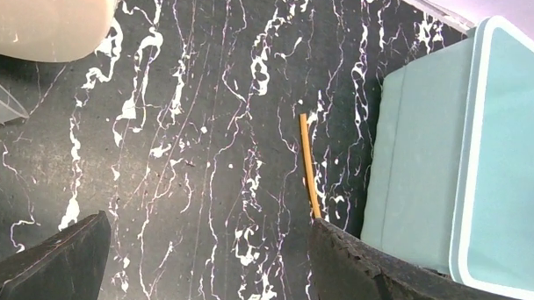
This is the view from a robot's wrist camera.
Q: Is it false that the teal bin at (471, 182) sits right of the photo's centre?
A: no
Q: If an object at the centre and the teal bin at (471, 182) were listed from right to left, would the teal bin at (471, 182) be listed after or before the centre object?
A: before
